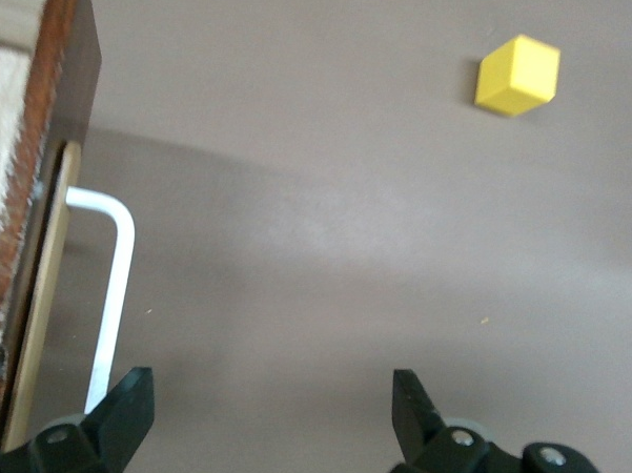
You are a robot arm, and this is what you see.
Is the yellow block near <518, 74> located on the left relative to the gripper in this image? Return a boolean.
False

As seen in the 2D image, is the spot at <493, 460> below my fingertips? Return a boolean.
True.

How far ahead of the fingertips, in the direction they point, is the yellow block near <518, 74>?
Approx. 0.238 m.

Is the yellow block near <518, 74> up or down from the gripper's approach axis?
Up.

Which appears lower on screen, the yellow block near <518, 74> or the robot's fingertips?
The robot's fingertips.

